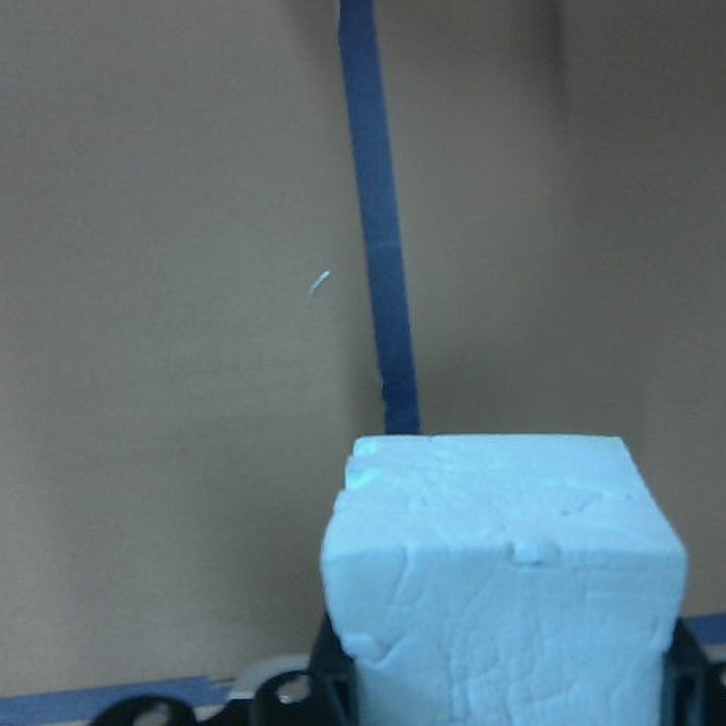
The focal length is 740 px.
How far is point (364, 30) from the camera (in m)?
0.19
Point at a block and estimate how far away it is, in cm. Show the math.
Pixel: (502, 571)
Endpoints: (323, 580), (683, 580)
Apparent size = 683 - 323 = 360 px
True size ~ 5.7 cm
Depth = focal length * true size / apparent size = 740 * 5.7 / 360 = 11.7 cm
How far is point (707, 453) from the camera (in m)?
0.21
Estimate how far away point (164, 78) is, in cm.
18.9
